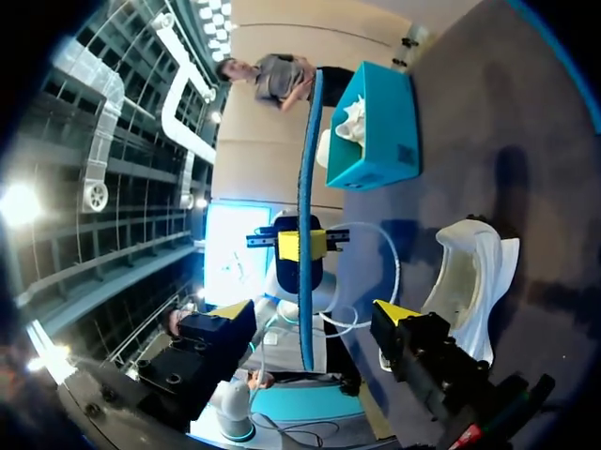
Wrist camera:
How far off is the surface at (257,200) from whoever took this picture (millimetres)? 2014 mm
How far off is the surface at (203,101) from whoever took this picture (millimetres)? 4588 mm
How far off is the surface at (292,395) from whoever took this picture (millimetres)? 1916 mm
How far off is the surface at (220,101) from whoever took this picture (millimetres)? 4824 mm
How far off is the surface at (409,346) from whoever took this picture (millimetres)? 63 mm
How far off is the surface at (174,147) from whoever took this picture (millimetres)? 4307 mm
